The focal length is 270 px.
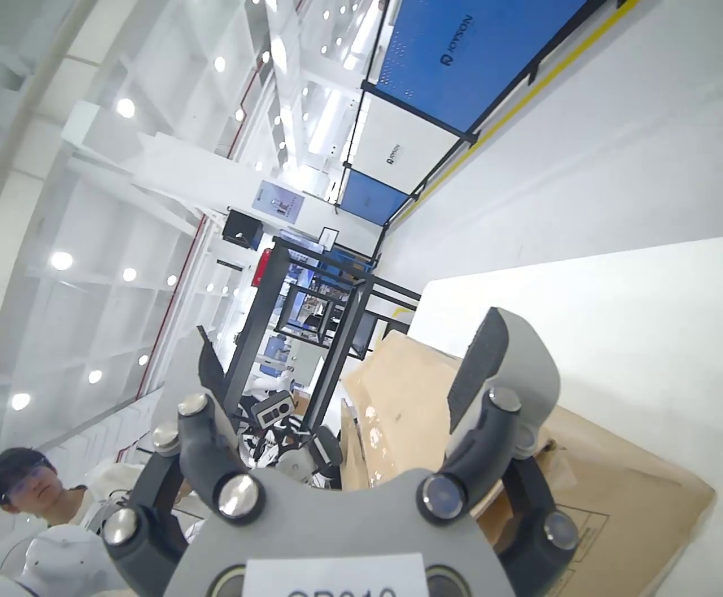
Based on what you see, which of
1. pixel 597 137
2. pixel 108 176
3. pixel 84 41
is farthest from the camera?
pixel 108 176

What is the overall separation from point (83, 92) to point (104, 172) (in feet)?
3.763

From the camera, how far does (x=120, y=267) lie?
15.035ft

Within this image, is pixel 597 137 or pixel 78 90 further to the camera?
pixel 78 90

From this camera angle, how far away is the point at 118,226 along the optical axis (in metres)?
4.332

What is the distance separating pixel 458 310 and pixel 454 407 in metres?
0.517

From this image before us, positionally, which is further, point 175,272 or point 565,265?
point 175,272

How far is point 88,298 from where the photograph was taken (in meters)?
4.152

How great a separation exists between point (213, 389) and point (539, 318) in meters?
0.397

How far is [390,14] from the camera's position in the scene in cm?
182.9

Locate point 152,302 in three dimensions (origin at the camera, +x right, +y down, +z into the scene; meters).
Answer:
(-4.126, 0.034, 5.472)

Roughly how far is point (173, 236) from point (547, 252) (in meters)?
6.428

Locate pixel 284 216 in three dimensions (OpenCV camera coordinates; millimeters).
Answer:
(-1020, -1185, 3888)

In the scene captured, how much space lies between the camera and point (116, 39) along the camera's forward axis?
2.726 meters

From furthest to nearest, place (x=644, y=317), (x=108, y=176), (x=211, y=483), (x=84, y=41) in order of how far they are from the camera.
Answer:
(x=108, y=176) → (x=84, y=41) → (x=644, y=317) → (x=211, y=483)

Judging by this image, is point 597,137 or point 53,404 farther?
point 53,404

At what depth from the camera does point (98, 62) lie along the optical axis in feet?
8.923

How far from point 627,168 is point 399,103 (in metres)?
2.152

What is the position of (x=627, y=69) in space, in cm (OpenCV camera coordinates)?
(119.3, -102.2, 101.9)

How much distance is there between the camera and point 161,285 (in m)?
5.542

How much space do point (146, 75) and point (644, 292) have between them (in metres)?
5.539

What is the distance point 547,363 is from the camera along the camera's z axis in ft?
0.258

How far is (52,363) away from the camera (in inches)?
148.15
